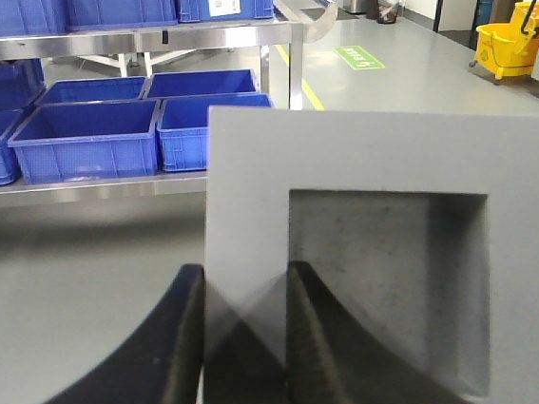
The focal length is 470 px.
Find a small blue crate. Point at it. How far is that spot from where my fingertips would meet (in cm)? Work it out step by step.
Where the fingertips would meet: pixel (245, 294), depth ≈ 12.0 cm
Small blue crate: pixel (67, 143), depth ≈ 151.5 cm
Forward = object depth - fingertip depth = 151.5 - 12.0 = 139.5 cm
Right of the fingertips ≈ -56.9 cm
Down from the fingertips ≈ -13.9 cm
Straight-line distance = √(forward² + right² + down²) = √(139.5² + (-56.9)² + (-13.9)²) = 151.3 cm
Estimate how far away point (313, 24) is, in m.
1.352
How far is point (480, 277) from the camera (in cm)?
12.2
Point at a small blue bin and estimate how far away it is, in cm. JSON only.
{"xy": [125, 87], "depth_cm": 206.1}
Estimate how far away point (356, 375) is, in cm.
7.3
